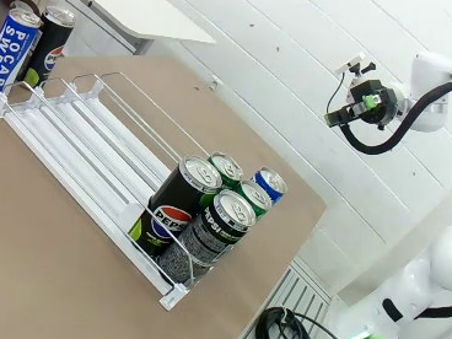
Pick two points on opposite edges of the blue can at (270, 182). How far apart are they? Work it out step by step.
True span ~ 4.9 cm
Endpoints: (260, 169), (282, 196)
Span in the image = sqrt((282 - 260)**2 + (196 - 169)**2) = 35 px
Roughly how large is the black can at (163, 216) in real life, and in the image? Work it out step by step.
True span ~ 13.6 cm
Endpoints: (138, 245), (210, 165)
Span in the image = sqrt((210 - 138)**2 + (245 - 165)**2) = 108 px
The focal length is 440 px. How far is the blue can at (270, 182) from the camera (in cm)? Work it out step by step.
Depth = focal length * true span / span in the image = 440 * 4.9 / 35 = 61.6 cm
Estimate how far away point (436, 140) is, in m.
1.623
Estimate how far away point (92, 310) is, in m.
0.479
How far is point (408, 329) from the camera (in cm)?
192.8
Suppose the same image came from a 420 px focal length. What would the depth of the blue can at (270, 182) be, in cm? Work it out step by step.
Depth = focal length * true span / span in the image = 420 * 4.9 / 35 = 58.8 cm
